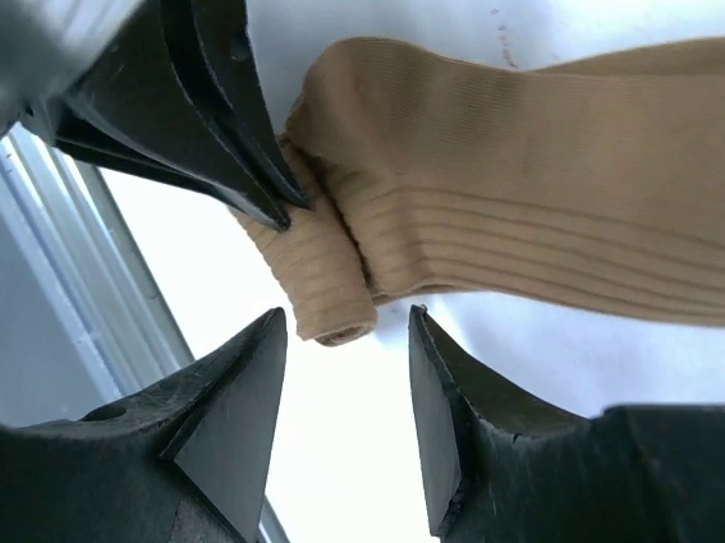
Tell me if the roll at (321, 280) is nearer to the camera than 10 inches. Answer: Yep
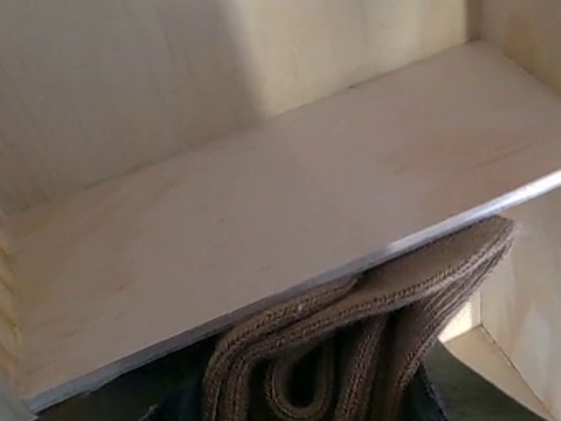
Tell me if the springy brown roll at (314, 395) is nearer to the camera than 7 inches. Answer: Yep
